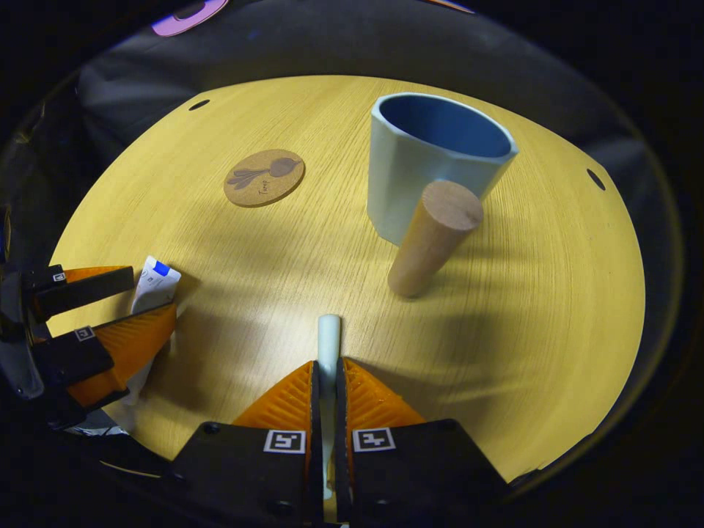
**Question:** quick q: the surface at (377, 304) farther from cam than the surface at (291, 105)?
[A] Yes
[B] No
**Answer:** [B]

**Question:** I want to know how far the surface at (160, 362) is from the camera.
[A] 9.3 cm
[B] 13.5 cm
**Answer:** [B]

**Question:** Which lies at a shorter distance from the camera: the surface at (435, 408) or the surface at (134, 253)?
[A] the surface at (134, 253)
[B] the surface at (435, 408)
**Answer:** [B]

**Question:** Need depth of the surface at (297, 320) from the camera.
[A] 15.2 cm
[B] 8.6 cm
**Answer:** [A]

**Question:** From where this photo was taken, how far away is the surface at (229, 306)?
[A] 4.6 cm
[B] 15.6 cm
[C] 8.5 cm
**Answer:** [B]

